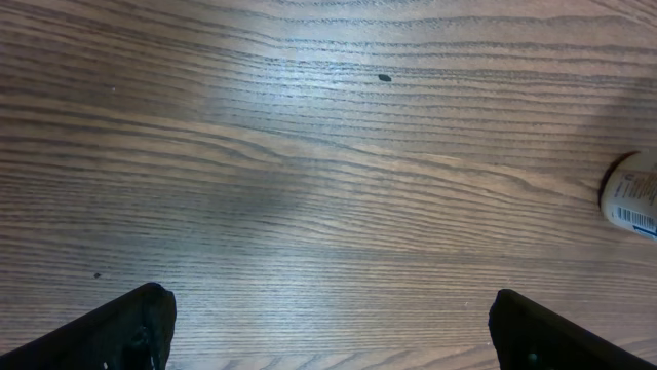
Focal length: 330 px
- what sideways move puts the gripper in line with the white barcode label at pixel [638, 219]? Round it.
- 24 centimetres right
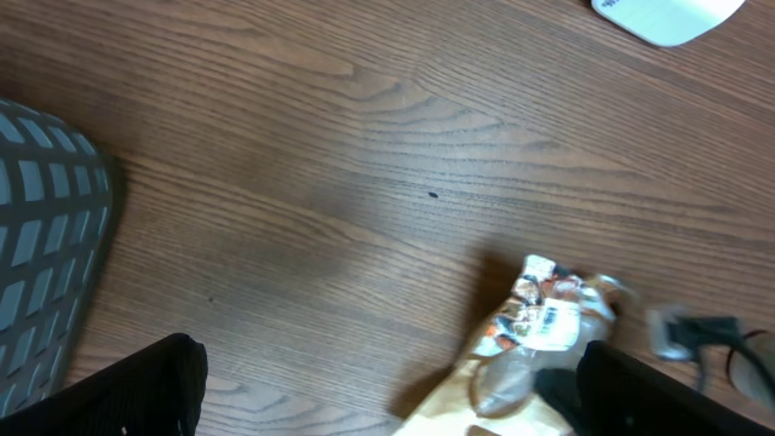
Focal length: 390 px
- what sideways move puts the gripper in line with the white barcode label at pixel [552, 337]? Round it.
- 14 centimetres right
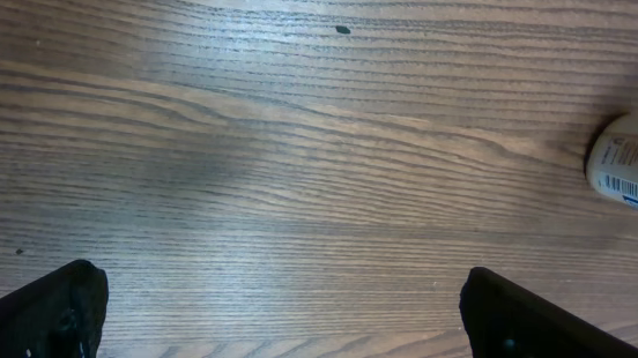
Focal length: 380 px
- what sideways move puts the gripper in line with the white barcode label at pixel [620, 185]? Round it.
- 24 centimetres right
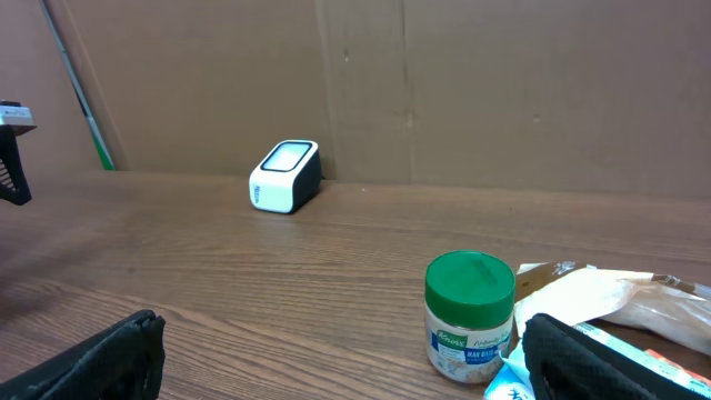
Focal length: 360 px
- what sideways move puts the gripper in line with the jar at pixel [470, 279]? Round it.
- 9 centimetres right
